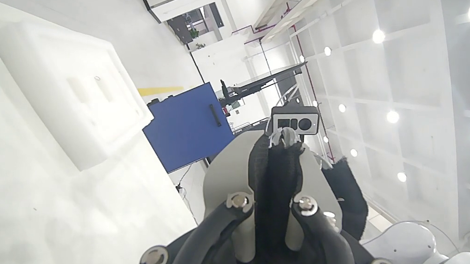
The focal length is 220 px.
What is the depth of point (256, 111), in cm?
621.1
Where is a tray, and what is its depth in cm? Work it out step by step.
Pixel: (45, 60)
Edge pixels: (36, 23), (120, 147)
Size in pixels = sqrt((120 - 36)^2 + (147 - 23)^2) = 150 px
Physical size: about 19.5 cm
Depth = focal length * physical size / size in pixels = 220 * 19.5 / 150 = 28.6 cm
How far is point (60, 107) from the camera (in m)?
0.275
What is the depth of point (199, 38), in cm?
631.9
